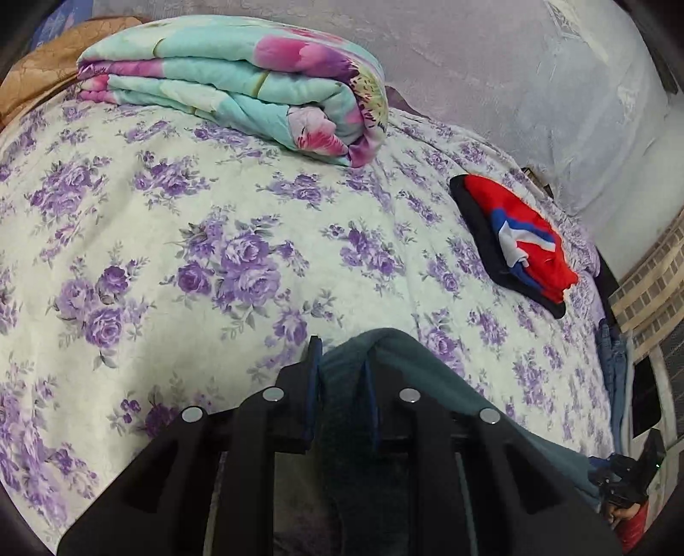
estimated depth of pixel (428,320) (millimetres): 189
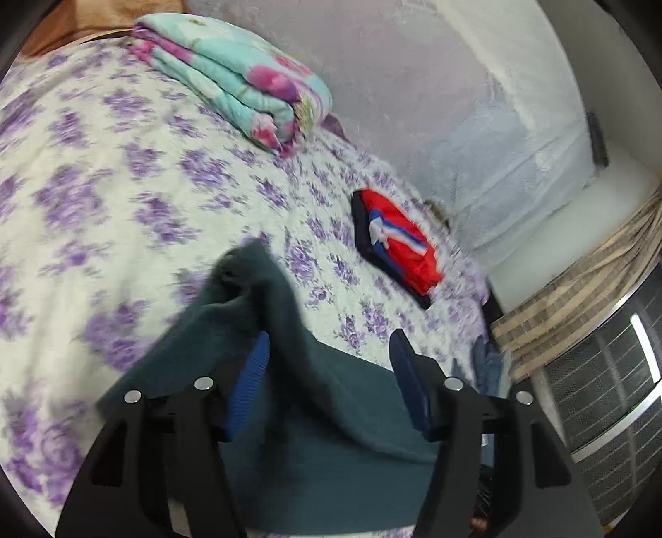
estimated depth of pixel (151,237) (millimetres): 154
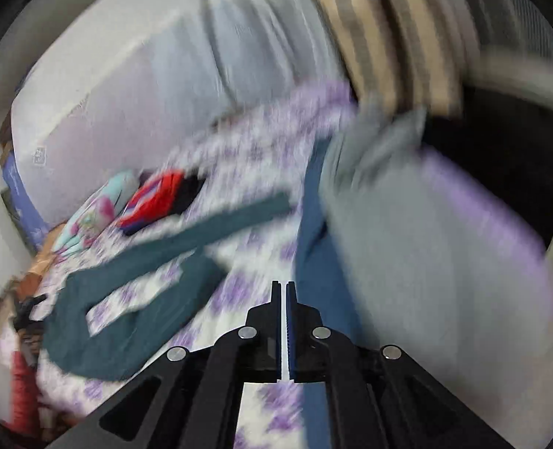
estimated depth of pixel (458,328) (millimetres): 117
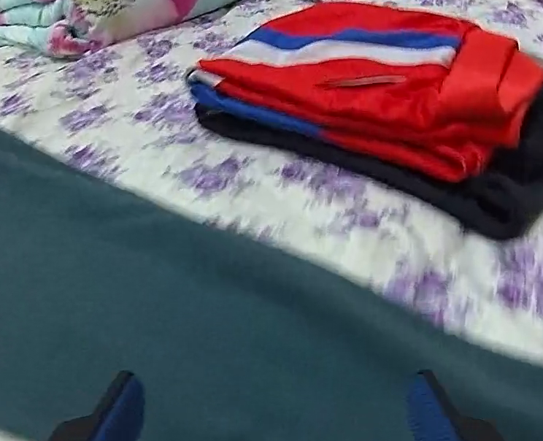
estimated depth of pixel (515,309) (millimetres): 209
